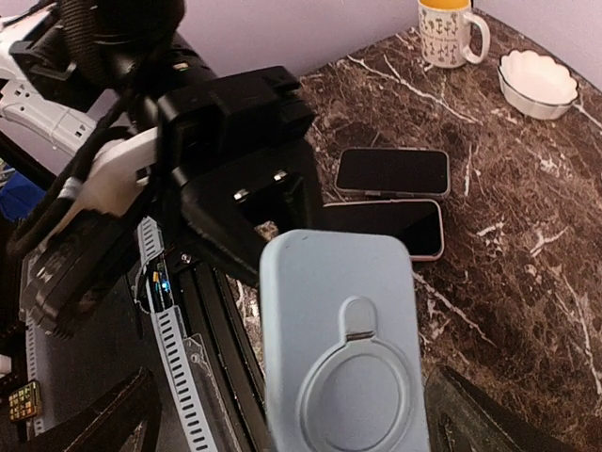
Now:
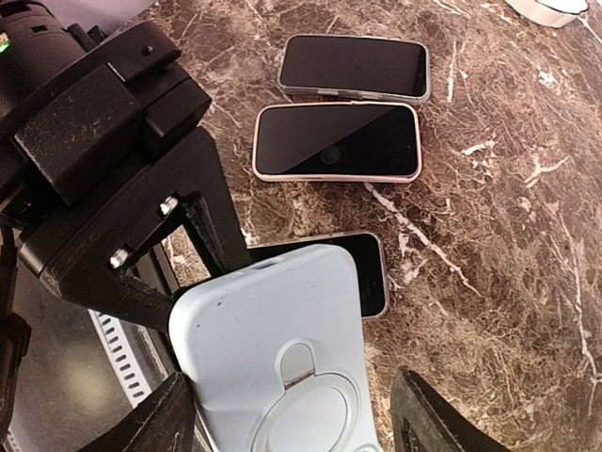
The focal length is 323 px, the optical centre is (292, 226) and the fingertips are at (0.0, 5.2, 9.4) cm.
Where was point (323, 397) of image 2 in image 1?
[378, 370]
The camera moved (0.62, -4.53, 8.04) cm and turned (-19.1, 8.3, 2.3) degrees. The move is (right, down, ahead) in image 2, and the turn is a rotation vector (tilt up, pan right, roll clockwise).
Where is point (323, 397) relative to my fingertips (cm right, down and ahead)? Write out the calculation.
Same point in image 1: (378, 370)
Lens distortion: large, but it has little effect on this depth
Without the rotation = (378, 370) rotated by (19.1, -8.3, -2.3) degrees = (327, 249)
Disparity in y = 249 - 397 = -148 px
Pixels from centre = 249 - 226 = 23 px
Depth = (focal length × move down - pixels from centre × move ahead) / disparity = (323 × (-4.53) - 23 × 8.04) / (-148) = (-1463.19 - 184.92) / (-148) = -1648.11 / (-148) = 11.1 cm
Right of the camera ≈ 1.2 cm
Down from the camera ≈ 6.5 cm
Offset = (right, down, depth) - fingertips = (1.2, 6.5, 11.1) - (0.0, 5.2, 9.4) = (1.2, 1.3, 1.7) cm
Is that point where the fingertips would close? no
